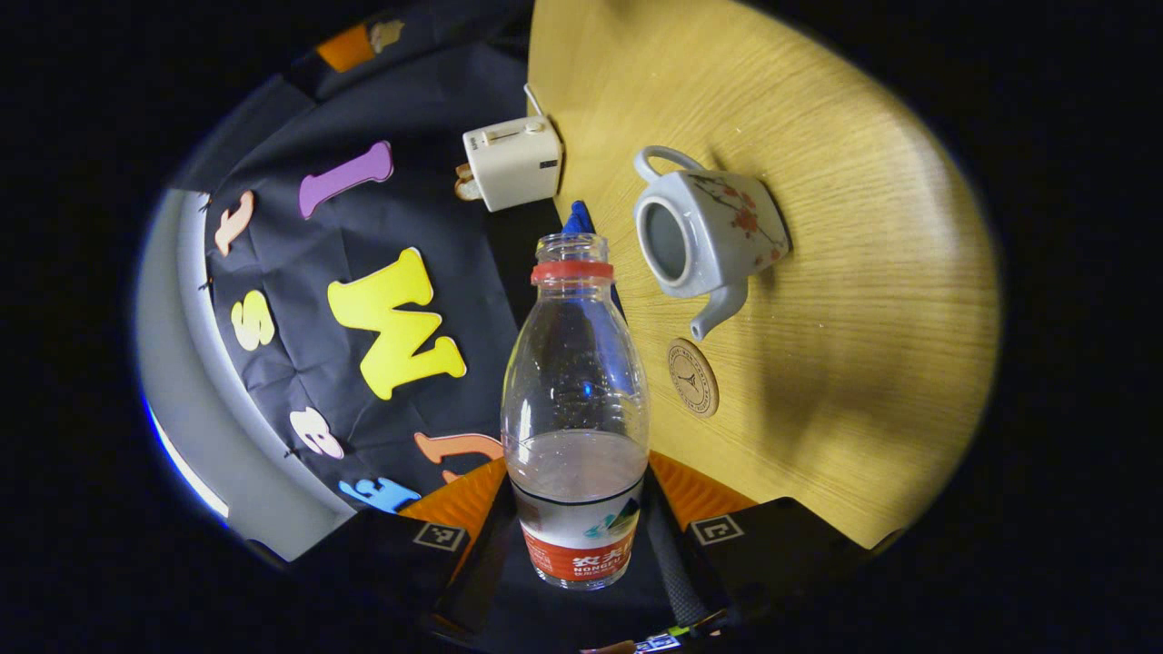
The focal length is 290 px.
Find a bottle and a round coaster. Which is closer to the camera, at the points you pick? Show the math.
Bottle: at (575, 402), depth ~ 9.2 cm
Round coaster: at (692, 375), depth ~ 31.5 cm
Comparison: 9.2 < 31.5
Closer: bottle
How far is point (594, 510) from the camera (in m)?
0.09
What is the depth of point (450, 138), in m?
0.49
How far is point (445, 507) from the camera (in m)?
0.08
